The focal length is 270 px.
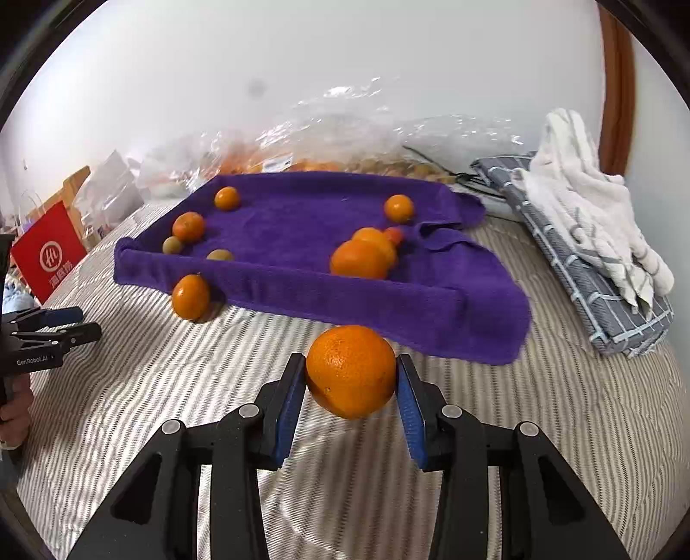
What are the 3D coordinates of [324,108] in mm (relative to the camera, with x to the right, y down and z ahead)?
(-44, -313, 372)

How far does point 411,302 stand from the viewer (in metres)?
0.155

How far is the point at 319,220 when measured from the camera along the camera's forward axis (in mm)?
285

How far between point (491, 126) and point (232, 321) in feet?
1.234

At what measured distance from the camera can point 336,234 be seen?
26.1 cm

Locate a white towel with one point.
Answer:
(591,203)

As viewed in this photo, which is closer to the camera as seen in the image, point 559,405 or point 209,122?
point 559,405

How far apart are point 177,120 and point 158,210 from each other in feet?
0.878

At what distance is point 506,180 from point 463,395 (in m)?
0.266

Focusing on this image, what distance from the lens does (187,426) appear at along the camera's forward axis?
0.124 m

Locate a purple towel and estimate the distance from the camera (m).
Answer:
[302,216], 0.295 m

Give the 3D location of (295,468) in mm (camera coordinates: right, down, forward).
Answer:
(-28, 90, 112)

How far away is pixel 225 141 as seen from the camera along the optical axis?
393mm

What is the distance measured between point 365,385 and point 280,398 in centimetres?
3.2

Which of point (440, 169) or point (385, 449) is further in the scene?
point (440, 169)

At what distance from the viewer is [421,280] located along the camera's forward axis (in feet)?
0.670

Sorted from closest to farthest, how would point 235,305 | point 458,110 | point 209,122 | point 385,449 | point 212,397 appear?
point 385,449 < point 212,397 < point 235,305 < point 458,110 < point 209,122

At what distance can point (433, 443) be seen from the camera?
0.214ft

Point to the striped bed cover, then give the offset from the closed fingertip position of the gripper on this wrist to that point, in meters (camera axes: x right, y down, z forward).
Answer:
(173, 388), offset (-0.121, 0.028, 0.013)

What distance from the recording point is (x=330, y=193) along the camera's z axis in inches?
12.89
